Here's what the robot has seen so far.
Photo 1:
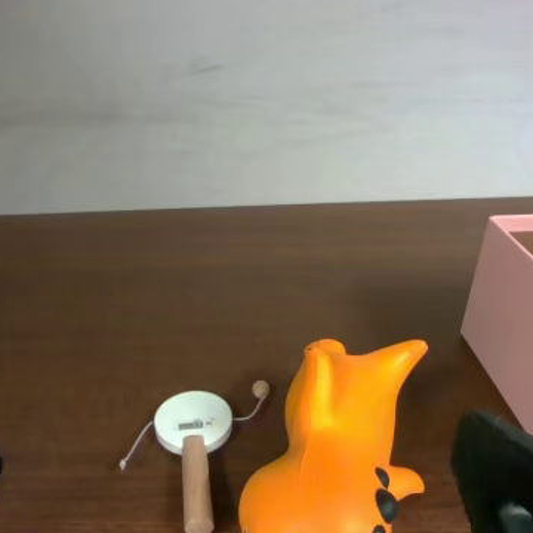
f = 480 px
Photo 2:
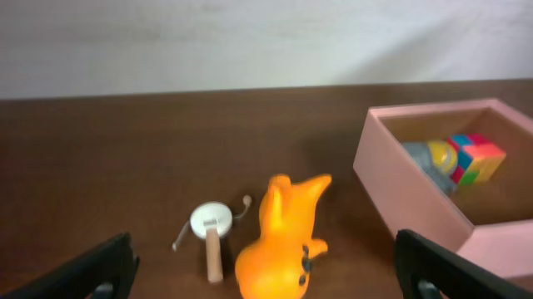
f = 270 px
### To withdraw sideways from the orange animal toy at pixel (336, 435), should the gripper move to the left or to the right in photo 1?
left

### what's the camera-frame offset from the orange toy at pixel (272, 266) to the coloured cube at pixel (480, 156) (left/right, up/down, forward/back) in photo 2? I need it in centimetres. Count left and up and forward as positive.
(-27.5, 9.1, 12.4)

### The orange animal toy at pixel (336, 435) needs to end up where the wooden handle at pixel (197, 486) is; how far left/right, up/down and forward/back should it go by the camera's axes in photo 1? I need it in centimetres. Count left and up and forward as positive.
(6.9, -3.8, 3.0)

